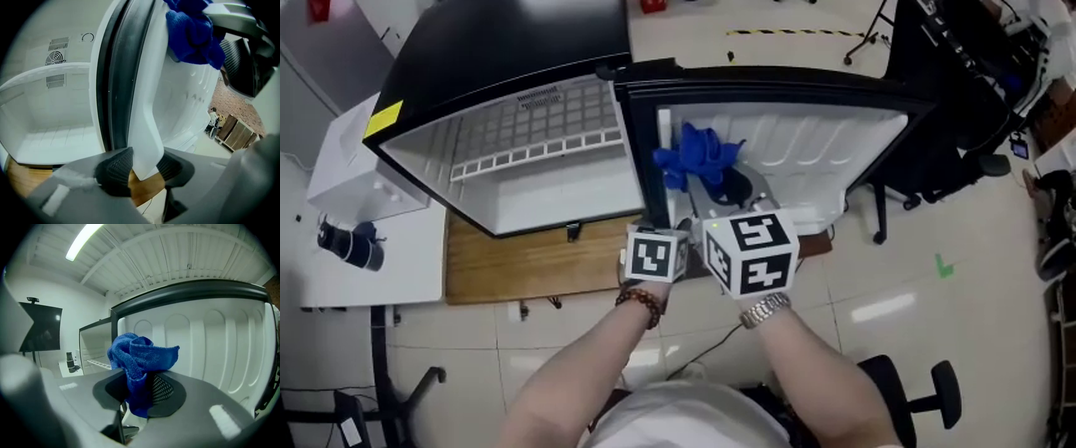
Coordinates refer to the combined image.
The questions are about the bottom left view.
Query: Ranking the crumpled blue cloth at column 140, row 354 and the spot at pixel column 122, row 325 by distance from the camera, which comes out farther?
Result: the spot at pixel column 122, row 325
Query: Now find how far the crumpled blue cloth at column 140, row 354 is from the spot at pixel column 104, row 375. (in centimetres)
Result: about 4.9cm
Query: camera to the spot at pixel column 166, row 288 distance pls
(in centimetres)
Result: about 9.1cm
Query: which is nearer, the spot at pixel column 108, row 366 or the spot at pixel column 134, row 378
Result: the spot at pixel column 134, row 378
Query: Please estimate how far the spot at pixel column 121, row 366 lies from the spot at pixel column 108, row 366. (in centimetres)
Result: about 27.6cm
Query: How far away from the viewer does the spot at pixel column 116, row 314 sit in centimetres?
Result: about 14.4cm
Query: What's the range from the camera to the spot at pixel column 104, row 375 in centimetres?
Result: about 6.1cm
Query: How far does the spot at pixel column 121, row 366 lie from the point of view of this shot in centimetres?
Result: about 8.5cm
